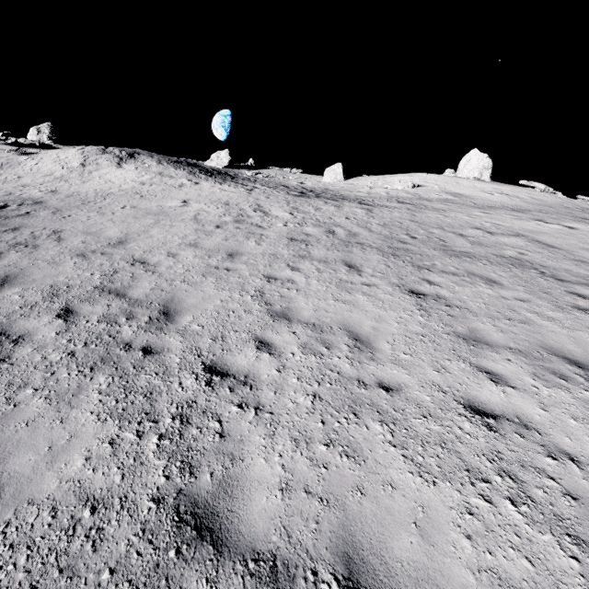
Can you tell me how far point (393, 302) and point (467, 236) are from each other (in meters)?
8.92

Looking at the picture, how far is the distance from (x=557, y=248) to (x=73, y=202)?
23.7 m

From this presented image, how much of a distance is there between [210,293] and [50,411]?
4.04m

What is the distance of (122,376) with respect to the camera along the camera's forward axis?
4.57m

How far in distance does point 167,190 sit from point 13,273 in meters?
15.9

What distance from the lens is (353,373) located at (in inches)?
197

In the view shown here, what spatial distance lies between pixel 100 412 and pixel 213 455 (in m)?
1.71

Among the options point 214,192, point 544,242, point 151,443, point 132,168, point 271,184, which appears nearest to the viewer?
point 151,443

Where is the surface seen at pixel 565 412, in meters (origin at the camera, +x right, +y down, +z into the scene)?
(4.11, 1.79, 4.46)

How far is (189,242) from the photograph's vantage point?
1111 centimetres

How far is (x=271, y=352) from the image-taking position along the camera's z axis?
5.39 metres

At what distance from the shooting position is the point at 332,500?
124 inches

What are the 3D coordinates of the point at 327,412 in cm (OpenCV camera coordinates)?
(47, 169, 421)

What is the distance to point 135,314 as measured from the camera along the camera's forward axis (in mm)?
6258

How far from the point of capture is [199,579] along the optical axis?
2.50 metres

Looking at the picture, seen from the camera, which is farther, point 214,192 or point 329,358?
point 214,192

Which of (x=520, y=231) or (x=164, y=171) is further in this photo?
(x=164, y=171)

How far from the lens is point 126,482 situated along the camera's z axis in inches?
124

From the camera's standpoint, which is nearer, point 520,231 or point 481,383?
point 481,383

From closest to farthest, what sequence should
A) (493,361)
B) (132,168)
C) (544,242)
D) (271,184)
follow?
(493,361) → (544,242) → (132,168) → (271,184)

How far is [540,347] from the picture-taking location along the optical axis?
19.7 ft

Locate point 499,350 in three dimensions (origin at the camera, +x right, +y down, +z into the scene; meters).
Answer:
(4.07, 1.11, 5.86)

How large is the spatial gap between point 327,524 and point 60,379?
421 centimetres
